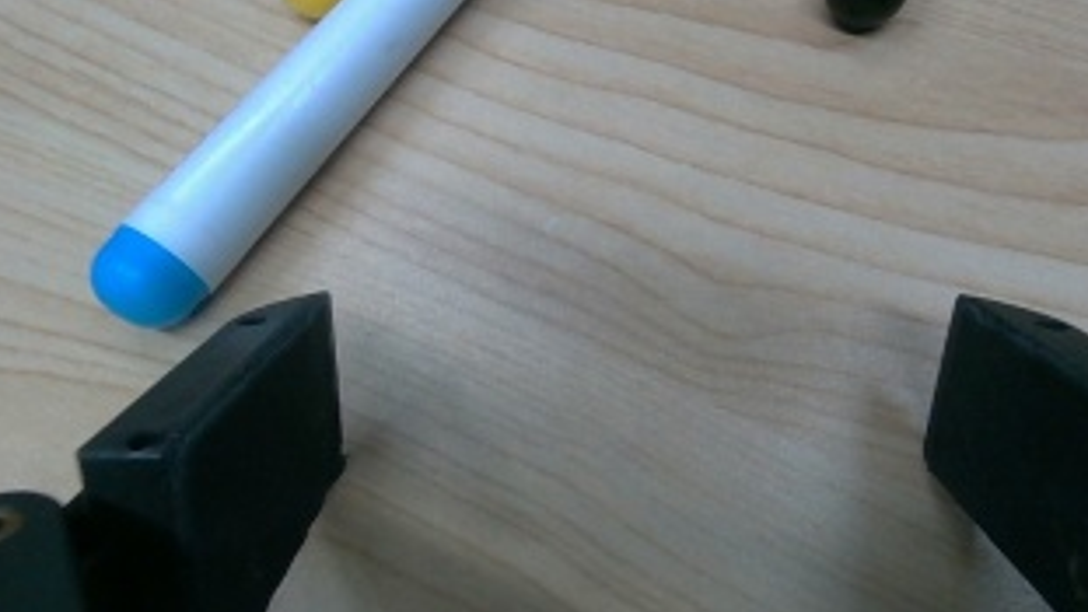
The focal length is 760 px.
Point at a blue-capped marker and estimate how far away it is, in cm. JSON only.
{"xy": [187, 236], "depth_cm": 10.6}
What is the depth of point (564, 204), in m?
0.121
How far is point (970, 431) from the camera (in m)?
0.083
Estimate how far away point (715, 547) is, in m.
0.096
